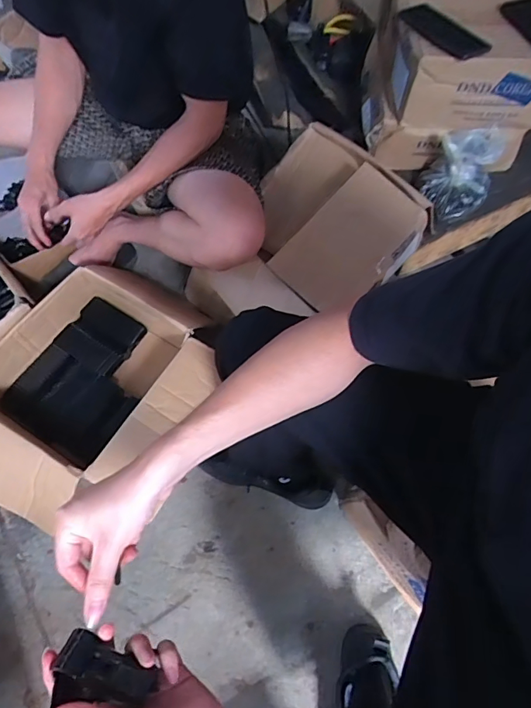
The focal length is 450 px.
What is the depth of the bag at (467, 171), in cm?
93.1
